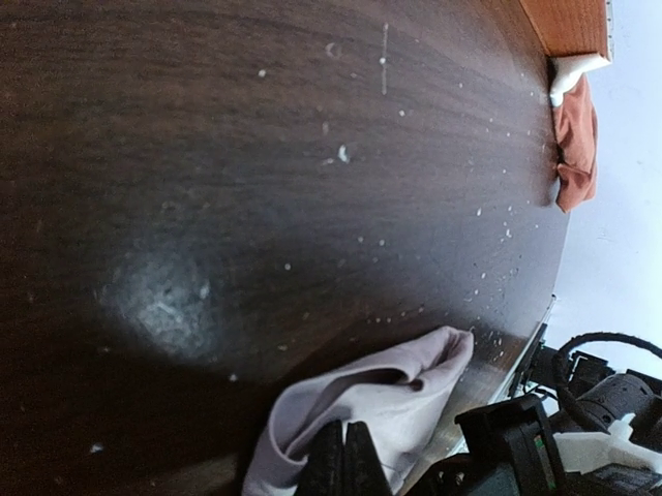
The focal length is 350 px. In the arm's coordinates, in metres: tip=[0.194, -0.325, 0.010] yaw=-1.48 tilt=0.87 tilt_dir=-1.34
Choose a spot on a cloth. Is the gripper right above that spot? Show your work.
Cloth: at (396, 390)
Where the gripper would land: (332, 428)
Offset right in the picture ≈ 0.021 m
Offset up in the picture ≈ 0.007 m
Picture right, in the arm's axes = (cos(yaw), sin(yaw)) = (cos(-1.48), sin(-1.48)) = (0.091, -0.996)
Picture up, in the arm's axes = (-sin(yaw), cos(yaw)) = (0.996, 0.091)
Move = offset right × picture right + offset up × picture up = 0.021 × (0.091, -0.996) + 0.007 × (0.996, 0.091) = (0.009, -0.020) m
New position = tip + move = (0.194, -0.325) + (0.009, -0.020) = (0.203, -0.345) m
Distance to move = √(0.009² + (-0.020)²) = 0.022 m
Lined up (within 0.02 m)? 0.022 ≥ 0.02, so no
